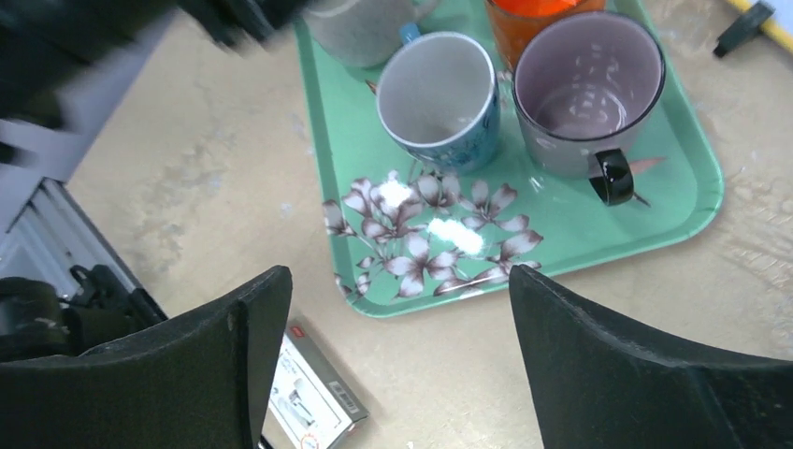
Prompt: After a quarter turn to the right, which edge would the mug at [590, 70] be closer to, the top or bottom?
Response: Bottom

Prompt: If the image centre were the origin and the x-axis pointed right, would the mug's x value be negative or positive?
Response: Positive

